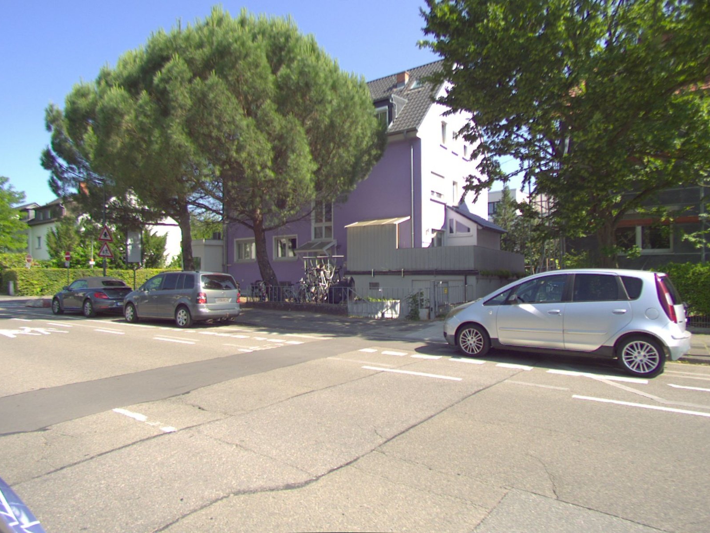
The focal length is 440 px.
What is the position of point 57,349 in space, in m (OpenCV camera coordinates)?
(-6.03, 1.64, 8.84)

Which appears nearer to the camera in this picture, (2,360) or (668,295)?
(668,295)

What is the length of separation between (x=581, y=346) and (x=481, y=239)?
625 inches

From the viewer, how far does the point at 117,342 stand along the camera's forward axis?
10.1 m

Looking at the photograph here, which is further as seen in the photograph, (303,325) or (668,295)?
(303,325)

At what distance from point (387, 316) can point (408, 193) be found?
8.03m

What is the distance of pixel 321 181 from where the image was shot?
15.7 metres

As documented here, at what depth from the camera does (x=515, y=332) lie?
24.3 feet

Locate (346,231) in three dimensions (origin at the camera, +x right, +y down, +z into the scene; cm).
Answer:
(-39, -160, 2090)

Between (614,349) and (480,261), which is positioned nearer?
(614,349)

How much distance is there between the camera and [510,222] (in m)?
42.3

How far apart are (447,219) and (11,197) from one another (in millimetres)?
45101

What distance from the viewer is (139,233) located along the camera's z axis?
22757 mm

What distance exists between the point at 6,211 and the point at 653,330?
5125 centimetres

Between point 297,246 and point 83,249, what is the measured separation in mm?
21286

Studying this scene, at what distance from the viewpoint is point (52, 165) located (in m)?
21.8

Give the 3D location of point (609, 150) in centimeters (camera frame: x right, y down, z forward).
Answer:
(543, -241, 959)

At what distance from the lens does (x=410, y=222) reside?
67.6ft

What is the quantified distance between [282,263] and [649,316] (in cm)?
2050

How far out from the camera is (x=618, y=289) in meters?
6.64

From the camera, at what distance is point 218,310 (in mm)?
12762

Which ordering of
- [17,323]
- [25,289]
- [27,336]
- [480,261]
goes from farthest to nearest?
[25,289] → [480,261] → [17,323] → [27,336]

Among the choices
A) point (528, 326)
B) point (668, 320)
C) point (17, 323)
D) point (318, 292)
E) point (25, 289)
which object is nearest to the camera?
point (668, 320)
